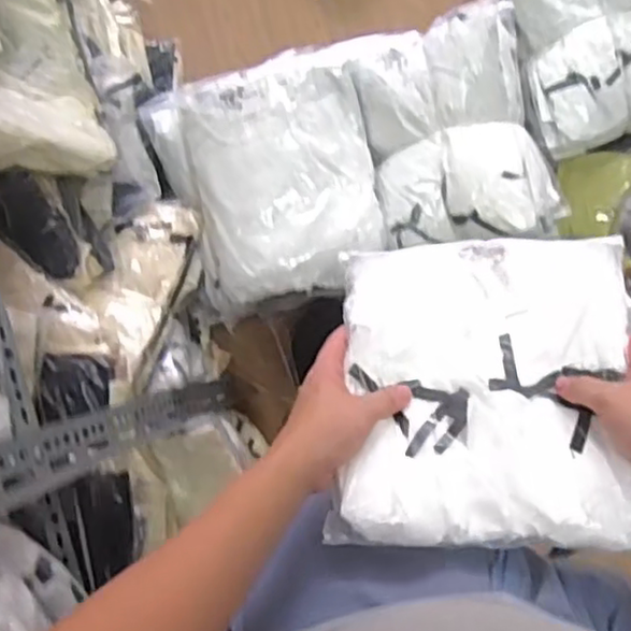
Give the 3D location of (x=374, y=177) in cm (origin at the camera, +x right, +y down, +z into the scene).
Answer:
(8.6, -19.5, 105.7)

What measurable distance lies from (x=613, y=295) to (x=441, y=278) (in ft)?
0.450

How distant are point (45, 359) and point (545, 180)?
739mm

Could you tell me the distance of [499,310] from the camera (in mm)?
586

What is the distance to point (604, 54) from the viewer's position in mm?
1060

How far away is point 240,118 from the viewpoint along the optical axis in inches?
40.63

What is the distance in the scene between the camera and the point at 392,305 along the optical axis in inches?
23.42

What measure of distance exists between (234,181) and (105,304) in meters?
0.255

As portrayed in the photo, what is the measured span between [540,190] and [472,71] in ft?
0.630

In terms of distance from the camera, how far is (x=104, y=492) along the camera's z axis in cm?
88.1

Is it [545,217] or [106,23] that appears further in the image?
[106,23]

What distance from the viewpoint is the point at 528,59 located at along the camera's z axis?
3.640 feet

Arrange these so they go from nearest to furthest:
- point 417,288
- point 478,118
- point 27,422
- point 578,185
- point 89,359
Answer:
1. point 417,288
2. point 27,422
3. point 89,359
4. point 478,118
5. point 578,185

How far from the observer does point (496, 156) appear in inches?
40.10

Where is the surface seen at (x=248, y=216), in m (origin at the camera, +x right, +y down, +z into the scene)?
(-0.090, -0.134, 1.019)

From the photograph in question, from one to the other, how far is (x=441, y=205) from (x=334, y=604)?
0.673 m

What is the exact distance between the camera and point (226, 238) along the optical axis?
3.387 feet

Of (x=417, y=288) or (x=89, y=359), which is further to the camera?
(x=89, y=359)

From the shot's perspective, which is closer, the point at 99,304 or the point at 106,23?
the point at 99,304

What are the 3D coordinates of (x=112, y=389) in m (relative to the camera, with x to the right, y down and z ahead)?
(-0.253, 0.094, 0.929)

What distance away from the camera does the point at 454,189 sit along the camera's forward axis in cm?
102.9

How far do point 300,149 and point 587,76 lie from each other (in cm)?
43.3

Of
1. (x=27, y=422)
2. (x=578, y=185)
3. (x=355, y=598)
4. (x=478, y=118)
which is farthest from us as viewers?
(x=578, y=185)
